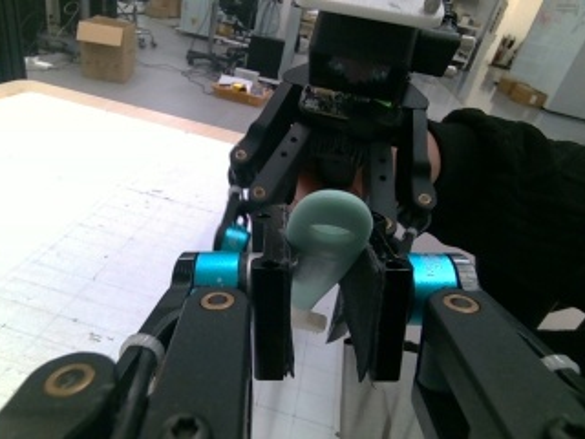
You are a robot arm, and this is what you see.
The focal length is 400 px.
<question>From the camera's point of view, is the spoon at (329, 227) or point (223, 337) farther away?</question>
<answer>The spoon at (329, 227) sits farther back.</answer>
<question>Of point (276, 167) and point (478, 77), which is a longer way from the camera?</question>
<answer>Point (478, 77), I'd say.</answer>
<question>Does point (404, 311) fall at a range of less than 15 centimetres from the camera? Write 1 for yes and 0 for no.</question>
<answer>1</answer>
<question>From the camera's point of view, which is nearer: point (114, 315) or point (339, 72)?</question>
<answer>Point (339, 72).</answer>
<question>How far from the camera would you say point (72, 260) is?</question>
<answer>Estimated at 30.1 centimetres.</answer>
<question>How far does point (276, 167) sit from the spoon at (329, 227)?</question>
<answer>Looks like 8.9 centimetres.</answer>
